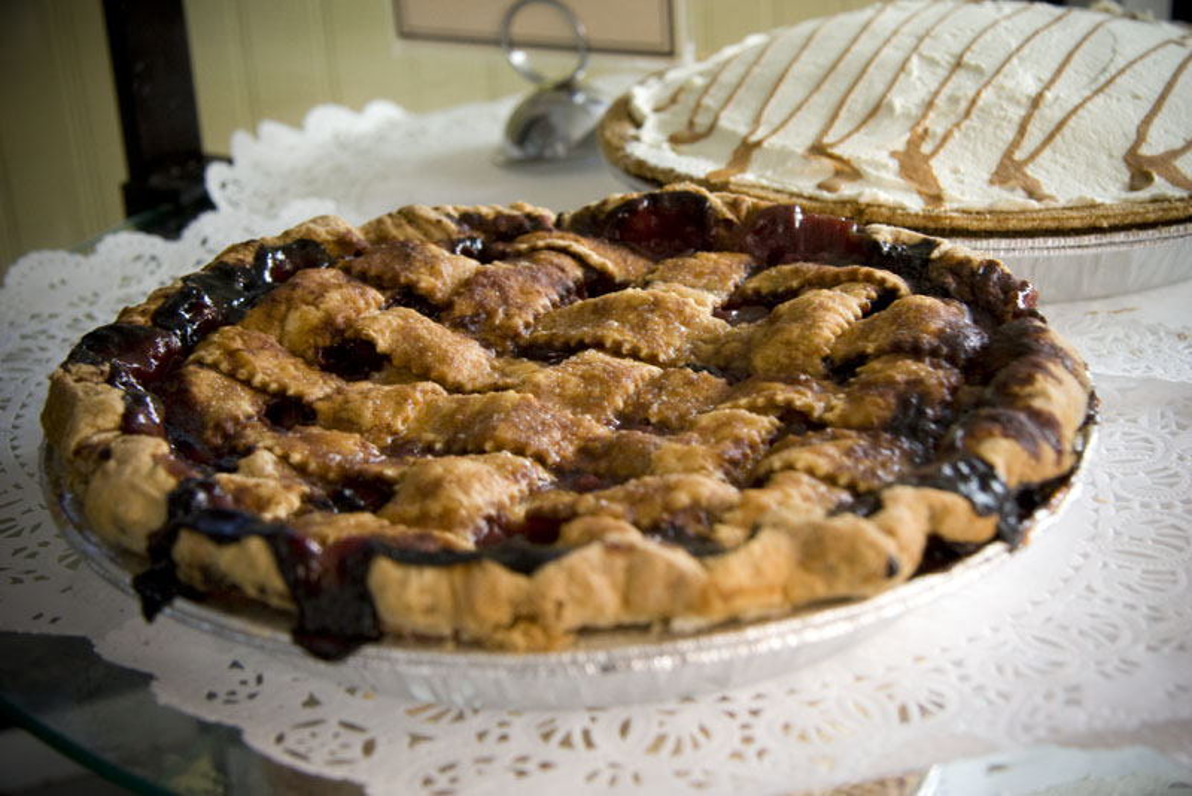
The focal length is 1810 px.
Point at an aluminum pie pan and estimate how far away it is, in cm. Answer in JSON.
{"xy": [593, 655], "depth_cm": 40.6}
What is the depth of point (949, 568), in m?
0.425
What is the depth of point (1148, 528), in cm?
50.2
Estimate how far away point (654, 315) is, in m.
0.538
